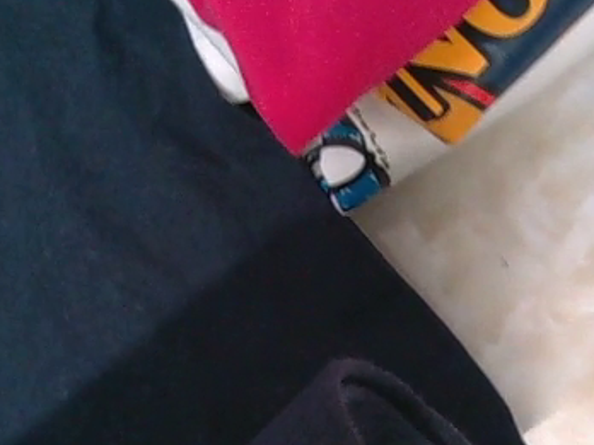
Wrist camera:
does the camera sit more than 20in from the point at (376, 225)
no
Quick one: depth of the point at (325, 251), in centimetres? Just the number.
20.2
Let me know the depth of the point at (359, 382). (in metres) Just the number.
0.107
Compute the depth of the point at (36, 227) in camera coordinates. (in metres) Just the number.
0.243
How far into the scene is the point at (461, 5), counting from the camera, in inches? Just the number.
5.1
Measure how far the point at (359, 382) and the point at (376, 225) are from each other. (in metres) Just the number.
0.096
